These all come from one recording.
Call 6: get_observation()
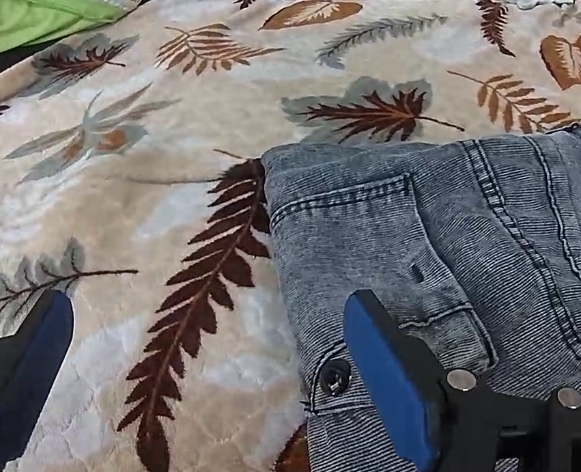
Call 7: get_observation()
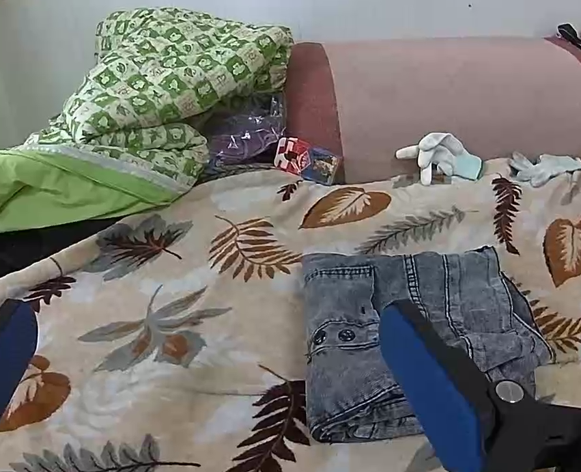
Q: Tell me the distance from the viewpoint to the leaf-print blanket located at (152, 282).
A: 0.530 metres
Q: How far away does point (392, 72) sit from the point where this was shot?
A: 0.748 metres
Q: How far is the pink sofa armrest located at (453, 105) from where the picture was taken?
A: 0.732 metres
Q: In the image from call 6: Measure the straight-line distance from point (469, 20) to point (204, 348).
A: 0.535 metres
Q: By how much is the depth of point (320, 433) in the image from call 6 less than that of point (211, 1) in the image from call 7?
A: 0.711 metres
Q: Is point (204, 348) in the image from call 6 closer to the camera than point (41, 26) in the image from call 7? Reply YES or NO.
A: YES
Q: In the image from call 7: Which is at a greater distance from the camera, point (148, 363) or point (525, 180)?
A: point (525, 180)
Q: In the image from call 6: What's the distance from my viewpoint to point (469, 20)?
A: 0.487 metres
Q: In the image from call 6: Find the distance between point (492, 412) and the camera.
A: 0.073 metres
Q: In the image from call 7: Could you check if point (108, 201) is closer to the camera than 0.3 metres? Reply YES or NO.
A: NO
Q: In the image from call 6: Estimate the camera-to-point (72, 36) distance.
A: 0.469 metres
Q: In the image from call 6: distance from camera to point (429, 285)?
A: 0.184 metres
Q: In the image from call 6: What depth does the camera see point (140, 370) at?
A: 0.197 metres
